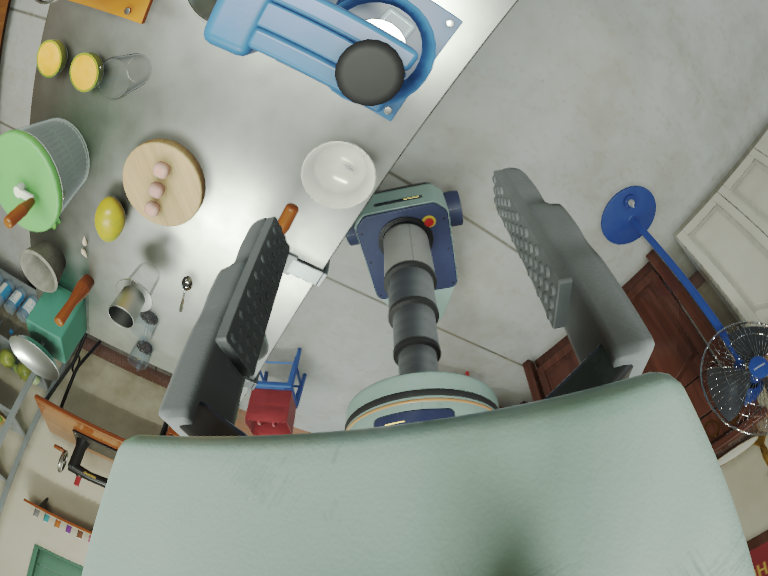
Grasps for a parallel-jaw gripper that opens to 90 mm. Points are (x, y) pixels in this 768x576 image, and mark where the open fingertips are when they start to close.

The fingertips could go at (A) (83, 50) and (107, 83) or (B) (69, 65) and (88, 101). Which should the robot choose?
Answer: A

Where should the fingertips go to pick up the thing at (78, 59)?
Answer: [[89, 46], [97, 91]]

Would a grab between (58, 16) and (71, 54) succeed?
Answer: No

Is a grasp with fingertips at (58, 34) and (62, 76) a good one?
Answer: Yes

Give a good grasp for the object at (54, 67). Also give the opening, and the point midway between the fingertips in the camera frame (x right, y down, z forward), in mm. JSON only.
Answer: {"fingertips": [[56, 33], [61, 77]], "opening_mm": 90, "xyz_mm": [-603, -430, 413]}

